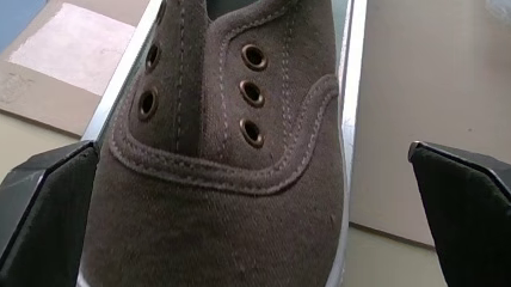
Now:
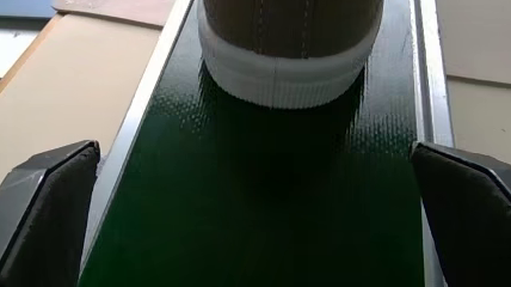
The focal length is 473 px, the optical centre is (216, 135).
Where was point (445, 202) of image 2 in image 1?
on the gripper
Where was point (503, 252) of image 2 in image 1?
on the gripper
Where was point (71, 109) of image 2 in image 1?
out of view
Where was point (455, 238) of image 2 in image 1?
on the gripper
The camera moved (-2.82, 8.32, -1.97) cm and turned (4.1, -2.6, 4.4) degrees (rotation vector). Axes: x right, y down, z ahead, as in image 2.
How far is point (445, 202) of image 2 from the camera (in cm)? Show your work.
Match in image 1: it moves with the camera, so can't triangulate
Depth by eye ~ 9.0 cm
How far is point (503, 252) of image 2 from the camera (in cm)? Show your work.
Match in image 1: it moves with the camera, so can't triangulate
Depth by eye ~ 7.2 cm
